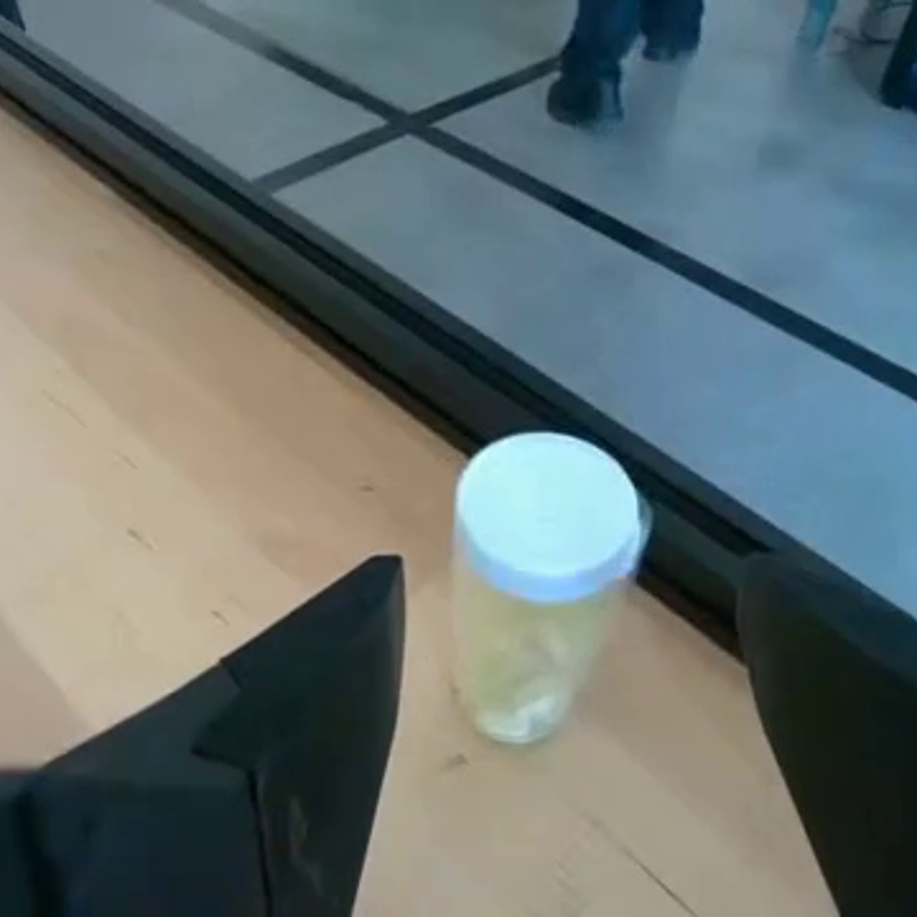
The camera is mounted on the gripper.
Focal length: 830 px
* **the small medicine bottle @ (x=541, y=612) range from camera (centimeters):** 12.0
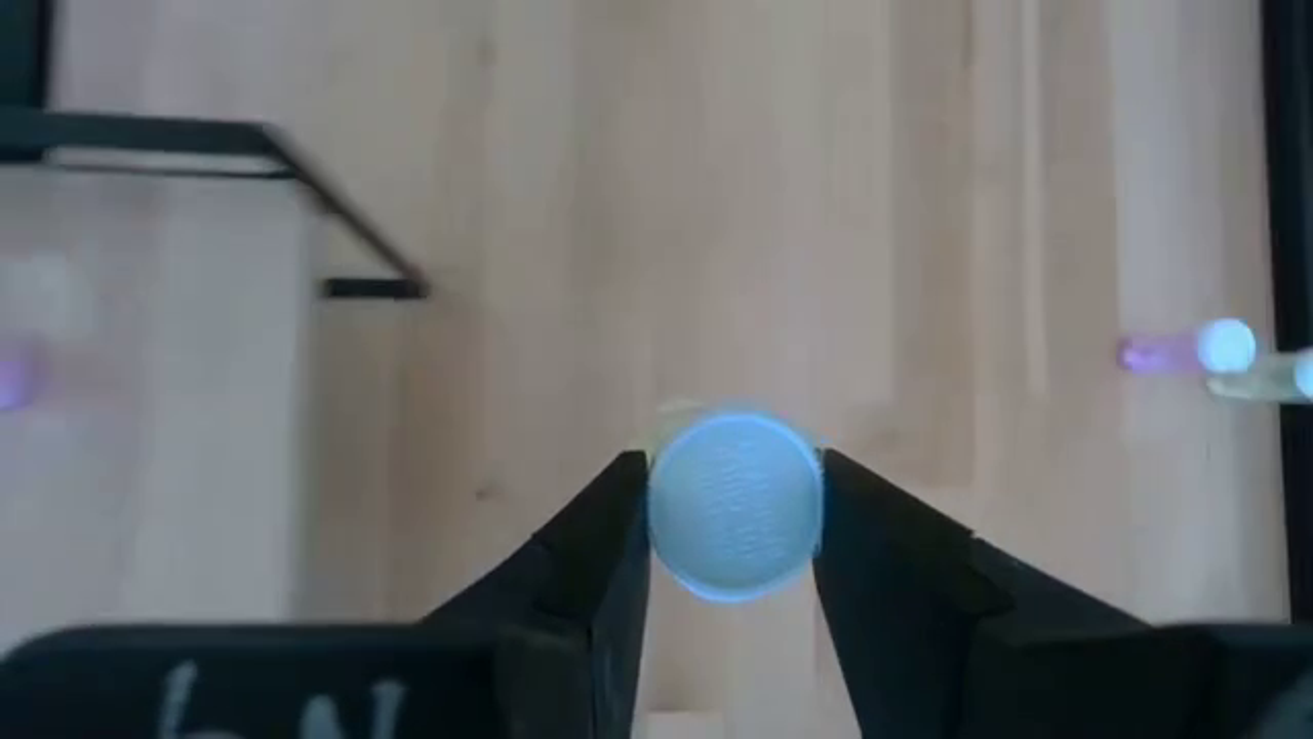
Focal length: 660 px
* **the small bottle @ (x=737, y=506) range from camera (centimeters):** 8.9
